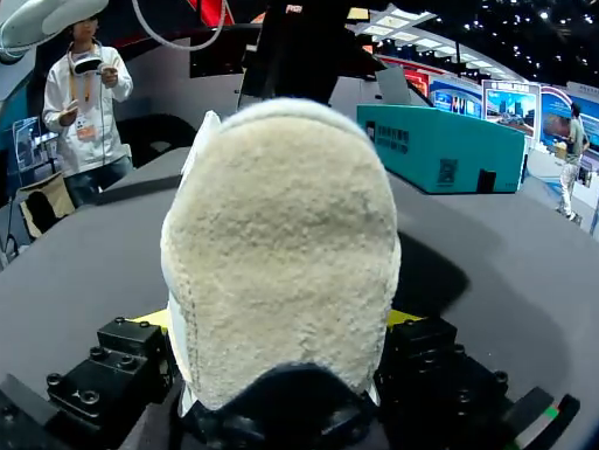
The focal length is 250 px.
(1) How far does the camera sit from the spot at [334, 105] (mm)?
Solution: Around 2363 millimeters
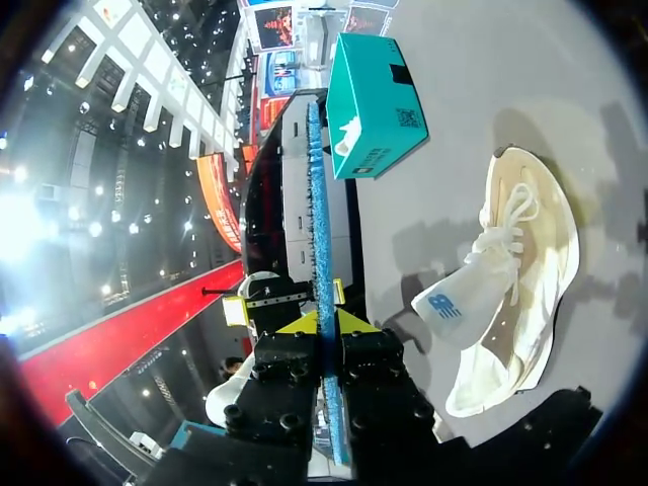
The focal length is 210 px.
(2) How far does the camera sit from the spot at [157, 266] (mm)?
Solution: Around 4369 millimeters
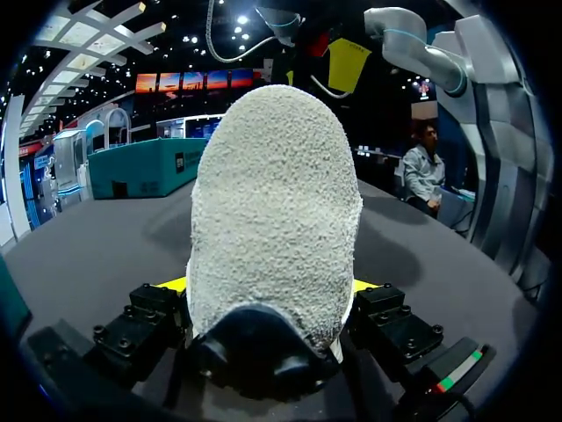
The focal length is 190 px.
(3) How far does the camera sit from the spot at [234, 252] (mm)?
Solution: Around 60 millimeters
